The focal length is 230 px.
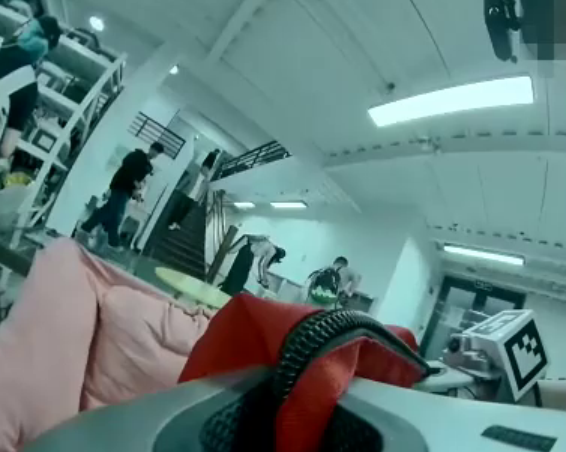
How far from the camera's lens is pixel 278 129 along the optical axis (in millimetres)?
2954

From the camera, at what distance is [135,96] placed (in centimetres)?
193.7

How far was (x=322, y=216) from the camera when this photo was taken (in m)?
4.766

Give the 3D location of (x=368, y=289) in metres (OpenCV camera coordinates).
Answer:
(1.318, 0.941, 3.261)

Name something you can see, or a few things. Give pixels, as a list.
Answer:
- zipper (302, 346)

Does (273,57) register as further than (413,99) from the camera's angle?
Yes

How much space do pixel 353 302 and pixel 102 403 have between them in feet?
11.417

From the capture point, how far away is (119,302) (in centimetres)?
34.5

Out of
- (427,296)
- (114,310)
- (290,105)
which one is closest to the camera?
(114,310)

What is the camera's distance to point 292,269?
464.4cm

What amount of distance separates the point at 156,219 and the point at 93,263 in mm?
4296

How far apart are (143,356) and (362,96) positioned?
259.1 centimetres

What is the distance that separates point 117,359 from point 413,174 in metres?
3.323

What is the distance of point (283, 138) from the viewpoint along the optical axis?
9.885 ft

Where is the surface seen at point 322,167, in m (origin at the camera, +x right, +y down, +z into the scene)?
(0.582, -0.886, 3.398)

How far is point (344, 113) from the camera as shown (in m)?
2.464

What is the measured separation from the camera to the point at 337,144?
304.3cm

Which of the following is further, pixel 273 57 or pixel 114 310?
pixel 273 57
